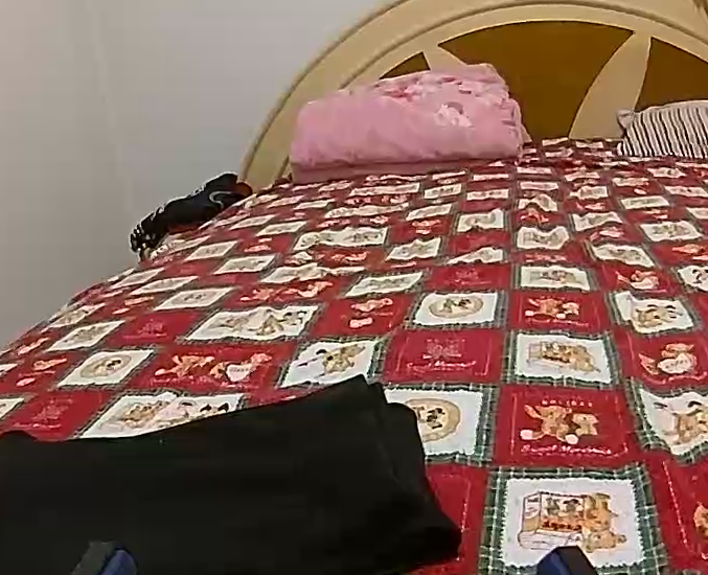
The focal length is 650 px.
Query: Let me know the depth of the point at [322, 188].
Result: About 154.3 cm from the camera.
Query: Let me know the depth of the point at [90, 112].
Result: About 215.3 cm from the camera.
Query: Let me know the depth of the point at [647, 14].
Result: About 165.5 cm from the camera.
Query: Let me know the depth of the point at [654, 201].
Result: About 98.3 cm from the camera.
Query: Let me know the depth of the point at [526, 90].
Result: About 183.9 cm from the camera.
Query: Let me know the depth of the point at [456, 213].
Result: About 104.2 cm from the camera.
